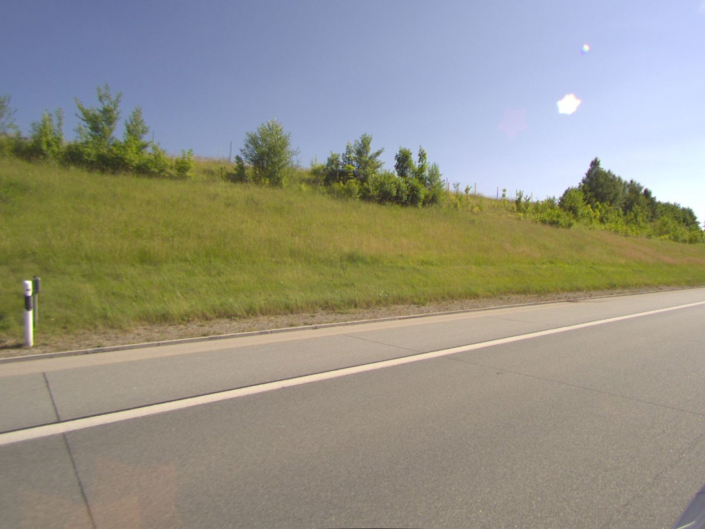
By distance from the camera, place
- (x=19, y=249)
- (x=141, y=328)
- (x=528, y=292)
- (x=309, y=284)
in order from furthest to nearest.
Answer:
(x=528, y=292)
(x=309, y=284)
(x=19, y=249)
(x=141, y=328)

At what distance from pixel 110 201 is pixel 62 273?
481cm

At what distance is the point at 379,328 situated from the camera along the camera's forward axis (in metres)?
10.0

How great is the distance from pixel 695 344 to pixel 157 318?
10.8 m

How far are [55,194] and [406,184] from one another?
19.0m

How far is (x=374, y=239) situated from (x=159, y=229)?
8.76m

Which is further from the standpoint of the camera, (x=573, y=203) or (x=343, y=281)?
(x=573, y=203)

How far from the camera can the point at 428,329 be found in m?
9.59

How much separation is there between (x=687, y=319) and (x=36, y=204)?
59.5ft

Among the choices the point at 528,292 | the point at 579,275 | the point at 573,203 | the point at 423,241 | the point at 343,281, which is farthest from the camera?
the point at 573,203

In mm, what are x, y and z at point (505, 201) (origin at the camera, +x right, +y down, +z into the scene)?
(14298, -5662, 39979)

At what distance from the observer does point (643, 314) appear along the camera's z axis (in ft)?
40.2

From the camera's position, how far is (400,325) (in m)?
10.5

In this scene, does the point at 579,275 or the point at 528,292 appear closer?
the point at 528,292

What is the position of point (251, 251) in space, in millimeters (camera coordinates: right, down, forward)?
(-3213, -402, 14257)

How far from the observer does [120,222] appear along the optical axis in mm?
13239

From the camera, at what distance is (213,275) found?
12.3m

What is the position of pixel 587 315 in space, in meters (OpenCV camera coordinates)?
(6.63, 1.38, 12.03)

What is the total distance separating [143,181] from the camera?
58.0 ft

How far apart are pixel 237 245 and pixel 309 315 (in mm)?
4133

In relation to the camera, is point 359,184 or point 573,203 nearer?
point 359,184

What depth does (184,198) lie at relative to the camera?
17131 mm

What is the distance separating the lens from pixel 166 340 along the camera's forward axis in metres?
8.62
